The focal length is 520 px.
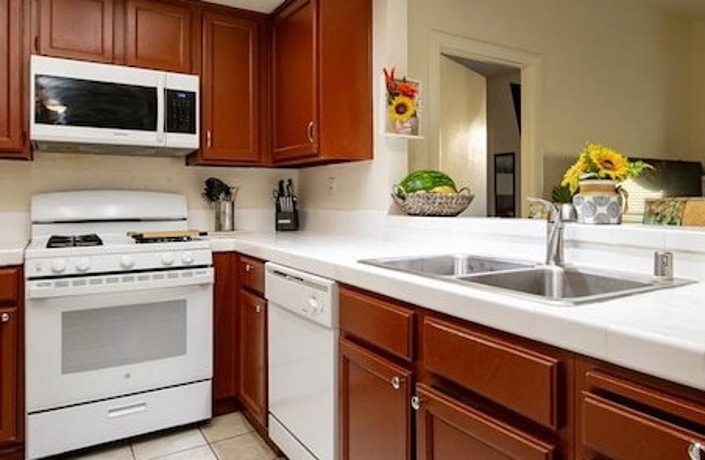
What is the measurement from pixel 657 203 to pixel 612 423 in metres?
1.59

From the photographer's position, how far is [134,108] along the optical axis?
2.53 meters

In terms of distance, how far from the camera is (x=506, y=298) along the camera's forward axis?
3.46ft

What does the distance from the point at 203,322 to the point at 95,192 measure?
0.93 meters

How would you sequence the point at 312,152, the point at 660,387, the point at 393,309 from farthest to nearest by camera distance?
the point at 312,152, the point at 393,309, the point at 660,387

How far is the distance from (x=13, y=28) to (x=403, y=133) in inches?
72.1

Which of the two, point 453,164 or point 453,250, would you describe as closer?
point 453,250

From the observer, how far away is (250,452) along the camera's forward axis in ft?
7.36

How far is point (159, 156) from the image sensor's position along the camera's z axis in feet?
9.62

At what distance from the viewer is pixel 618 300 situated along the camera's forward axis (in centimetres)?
105

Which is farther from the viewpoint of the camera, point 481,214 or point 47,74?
point 481,214

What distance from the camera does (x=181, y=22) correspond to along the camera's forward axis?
8.99ft

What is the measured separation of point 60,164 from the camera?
2728mm

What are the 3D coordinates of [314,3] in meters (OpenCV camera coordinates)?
(-0.18, -1.09, 2.47)

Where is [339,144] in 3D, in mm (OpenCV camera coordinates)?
(-61, -420, 2521)

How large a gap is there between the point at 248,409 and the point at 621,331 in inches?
77.6

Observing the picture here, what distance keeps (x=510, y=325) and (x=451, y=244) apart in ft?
3.65

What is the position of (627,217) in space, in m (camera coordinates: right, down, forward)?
(2.11, -0.10, 3.88)

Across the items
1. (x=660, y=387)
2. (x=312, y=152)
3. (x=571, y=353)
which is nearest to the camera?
(x=660, y=387)

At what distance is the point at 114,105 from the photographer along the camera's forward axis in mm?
2493

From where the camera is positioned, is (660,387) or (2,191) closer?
(660,387)

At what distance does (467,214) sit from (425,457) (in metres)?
2.28

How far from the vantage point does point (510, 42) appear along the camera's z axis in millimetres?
3152
